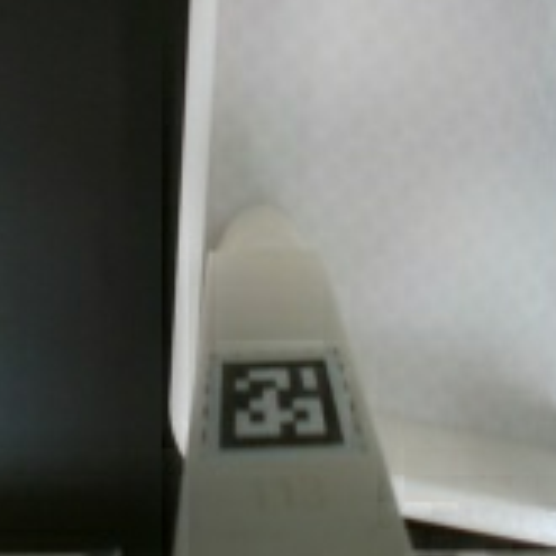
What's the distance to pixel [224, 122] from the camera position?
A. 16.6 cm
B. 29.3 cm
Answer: A.
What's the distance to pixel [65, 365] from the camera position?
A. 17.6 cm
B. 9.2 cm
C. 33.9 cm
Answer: A.
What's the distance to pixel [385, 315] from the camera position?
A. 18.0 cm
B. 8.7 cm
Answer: A.
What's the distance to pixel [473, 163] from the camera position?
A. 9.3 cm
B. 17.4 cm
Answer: B.
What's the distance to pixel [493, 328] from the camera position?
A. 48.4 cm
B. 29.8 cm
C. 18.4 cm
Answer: C.
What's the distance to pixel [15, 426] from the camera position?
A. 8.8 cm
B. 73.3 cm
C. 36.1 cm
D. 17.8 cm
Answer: D.
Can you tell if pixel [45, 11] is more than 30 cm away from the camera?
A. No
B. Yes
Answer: A.
